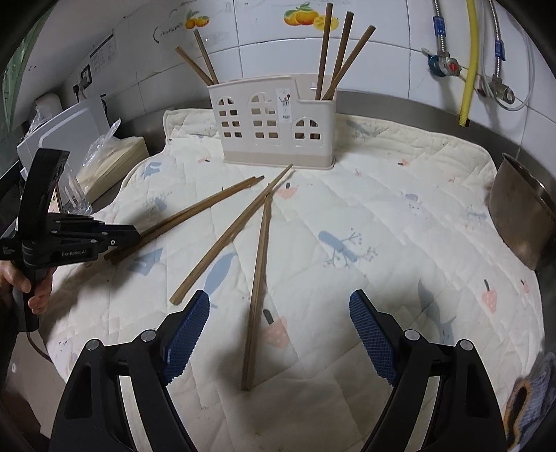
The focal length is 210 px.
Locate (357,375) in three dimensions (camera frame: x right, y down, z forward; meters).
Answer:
(0.053, 0.092, 0.113)

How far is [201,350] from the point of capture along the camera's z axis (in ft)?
0.444

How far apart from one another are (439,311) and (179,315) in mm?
187

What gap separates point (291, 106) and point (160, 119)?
39.5 centimetres

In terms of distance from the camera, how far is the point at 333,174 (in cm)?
29.5

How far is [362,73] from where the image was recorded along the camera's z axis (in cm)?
28.4

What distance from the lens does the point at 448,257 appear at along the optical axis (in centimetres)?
17.0

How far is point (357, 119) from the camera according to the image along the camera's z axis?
0.325 meters

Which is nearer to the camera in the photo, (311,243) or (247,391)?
(247,391)

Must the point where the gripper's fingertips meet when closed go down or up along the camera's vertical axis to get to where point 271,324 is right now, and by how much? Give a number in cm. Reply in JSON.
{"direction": "down", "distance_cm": 2.8}

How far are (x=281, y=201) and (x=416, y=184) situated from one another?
208mm

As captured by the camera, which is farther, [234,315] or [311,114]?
[311,114]

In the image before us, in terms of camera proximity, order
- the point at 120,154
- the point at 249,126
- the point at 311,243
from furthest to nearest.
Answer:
1. the point at 120,154
2. the point at 249,126
3. the point at 311,243

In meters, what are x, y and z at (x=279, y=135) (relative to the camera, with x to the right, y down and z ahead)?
(0.003, -0.148, 0.287)

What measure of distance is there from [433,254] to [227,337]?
20.7 cm

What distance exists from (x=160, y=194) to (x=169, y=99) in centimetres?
32.2

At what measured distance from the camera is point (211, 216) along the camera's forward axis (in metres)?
0.250

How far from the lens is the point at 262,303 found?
0.532ft

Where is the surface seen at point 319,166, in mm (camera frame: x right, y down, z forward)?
(64, -106, 307)

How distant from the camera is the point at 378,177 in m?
0.285

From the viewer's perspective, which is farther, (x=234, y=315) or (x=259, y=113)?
(x=259, y=113)

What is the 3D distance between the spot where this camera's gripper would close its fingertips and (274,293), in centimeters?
4.0

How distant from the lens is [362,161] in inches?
12.61

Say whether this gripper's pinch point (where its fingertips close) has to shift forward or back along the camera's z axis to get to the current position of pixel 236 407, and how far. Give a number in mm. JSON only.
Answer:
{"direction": "back", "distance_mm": 25}

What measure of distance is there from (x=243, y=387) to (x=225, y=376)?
1.5 centimetres

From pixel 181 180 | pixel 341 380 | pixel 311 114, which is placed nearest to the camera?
pixel 341 380

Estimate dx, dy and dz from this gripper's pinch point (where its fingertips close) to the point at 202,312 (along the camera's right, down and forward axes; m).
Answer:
(-0.041, 0.003, -0.026)
